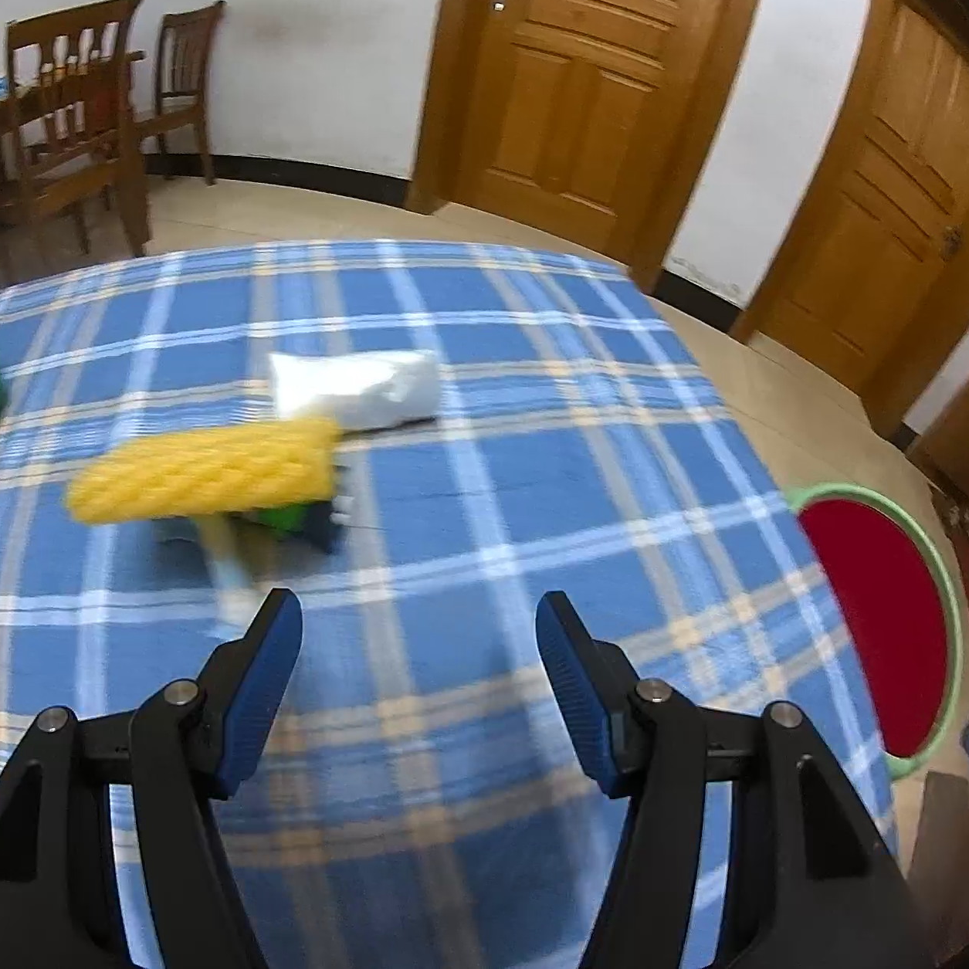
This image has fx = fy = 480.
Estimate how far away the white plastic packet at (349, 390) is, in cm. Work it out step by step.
Real size ≈ 6.9 cm
Edge pixels: (271, 392), (440, 389)
Size in the image = √((440 − 271)² + (392 − 389)²) = 169 px
Distance = focal length × real size ÷ size in the image = 480 × 6.9 ÷ 169 = 19.6 cm
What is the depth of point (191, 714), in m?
0.07
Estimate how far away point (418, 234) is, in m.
1.52
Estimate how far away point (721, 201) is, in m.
1.15
